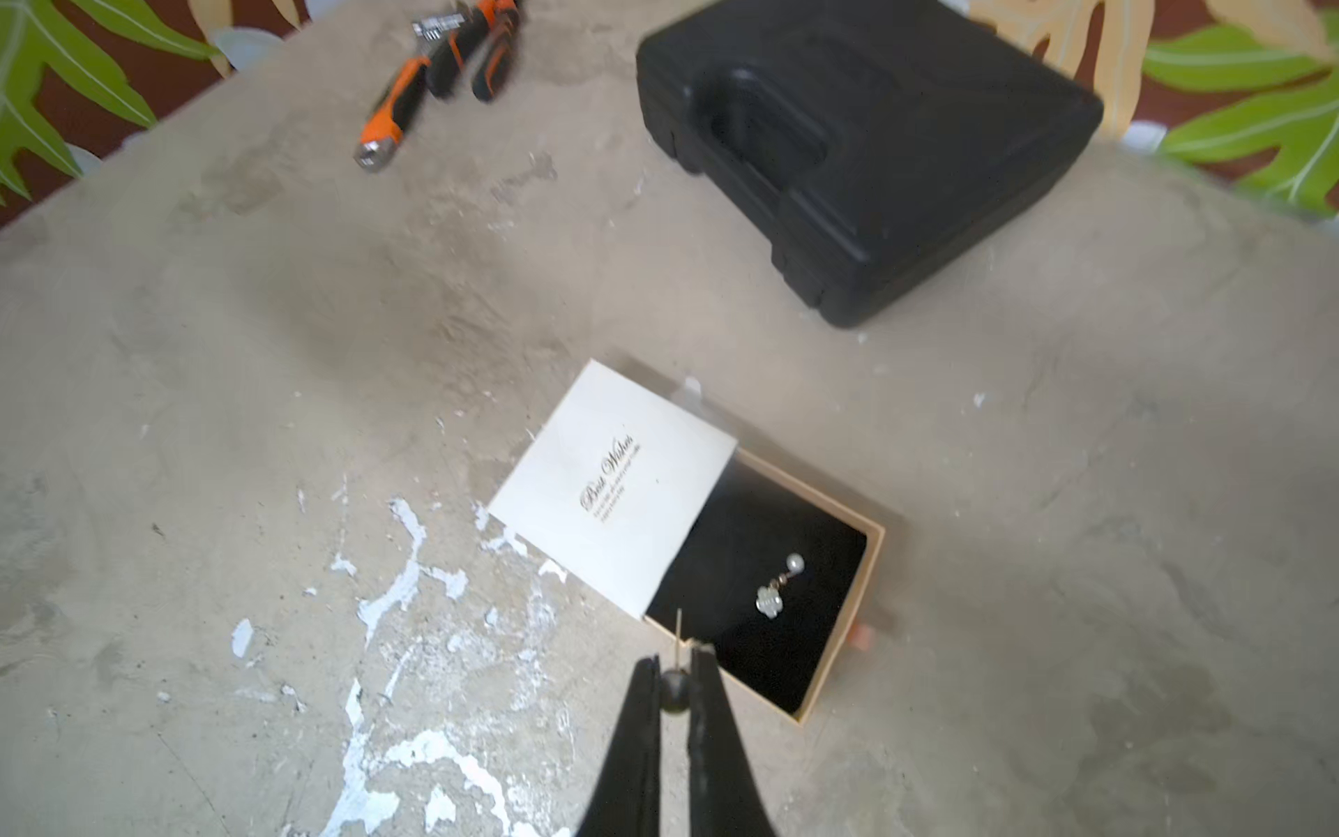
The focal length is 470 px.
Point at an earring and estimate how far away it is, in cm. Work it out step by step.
Location: (769, 594)
Endpoints: (759, 611), (803, 561)
Apparent size = sqrt((803 - 759)^2 + (611 - 561)^2) = 67 px
Physical size: about 3.0 cm
Depth = focal length * physical size / apparent size = 470 * 3.0 / 67 = 21.0 cm
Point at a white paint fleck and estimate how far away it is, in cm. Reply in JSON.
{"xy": [244, 632], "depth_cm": 25.3}
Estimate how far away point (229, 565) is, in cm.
26.8
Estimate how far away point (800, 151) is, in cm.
28.1
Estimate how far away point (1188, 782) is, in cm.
19.7
